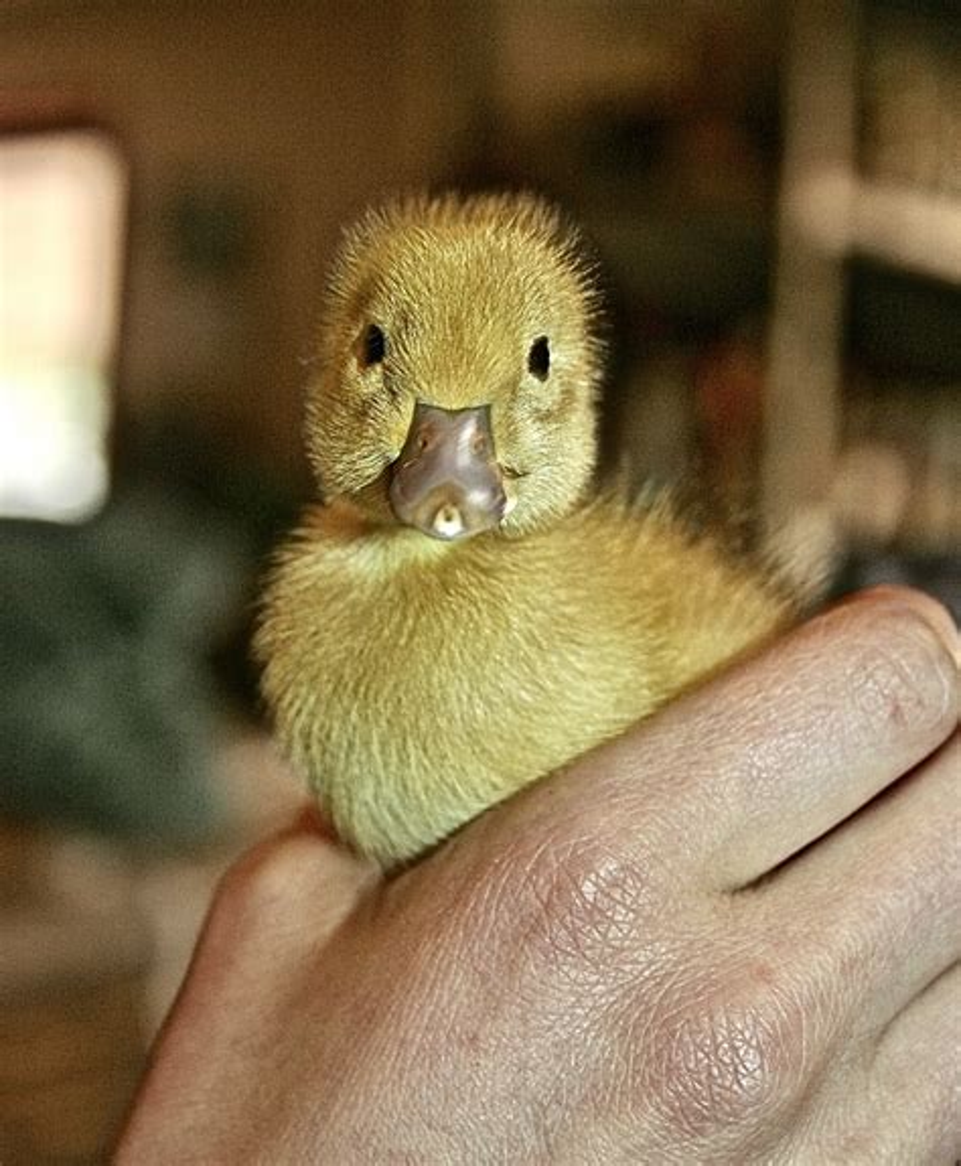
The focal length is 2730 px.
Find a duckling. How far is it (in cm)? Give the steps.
Location: (475, 536)
Opposite edges: (475, 816), (481, 195)
Size in pixels = sqrt((481 - 475)**2 + (816 - 195)**2) = 621 px
Real size ~ 6.8 cm
Distance from the camera = focal length * real size / size in pixels = 2730 * 6.8 / 621 = 29.9 cm
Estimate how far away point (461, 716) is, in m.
0.294
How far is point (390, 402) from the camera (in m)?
0.288
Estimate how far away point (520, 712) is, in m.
0.294
